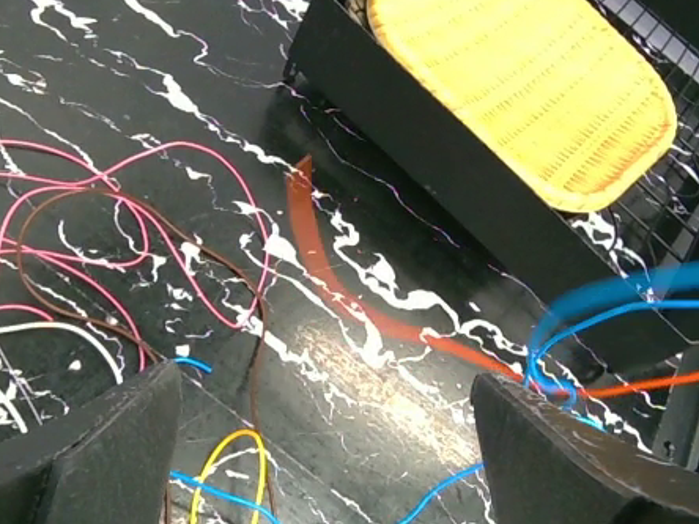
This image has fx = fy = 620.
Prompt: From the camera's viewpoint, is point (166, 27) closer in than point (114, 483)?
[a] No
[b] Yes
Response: [a]

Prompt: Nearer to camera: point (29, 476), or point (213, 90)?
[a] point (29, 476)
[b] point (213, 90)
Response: [a]

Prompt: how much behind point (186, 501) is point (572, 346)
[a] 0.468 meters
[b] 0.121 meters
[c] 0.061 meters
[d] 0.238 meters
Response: [b]

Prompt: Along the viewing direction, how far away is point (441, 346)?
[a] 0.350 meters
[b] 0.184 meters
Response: [a]

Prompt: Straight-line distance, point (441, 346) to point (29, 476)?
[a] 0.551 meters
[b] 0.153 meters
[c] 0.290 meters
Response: [c]

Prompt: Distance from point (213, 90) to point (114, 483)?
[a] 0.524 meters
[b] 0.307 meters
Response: [b]

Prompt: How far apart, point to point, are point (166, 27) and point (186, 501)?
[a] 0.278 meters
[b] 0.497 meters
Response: [a]

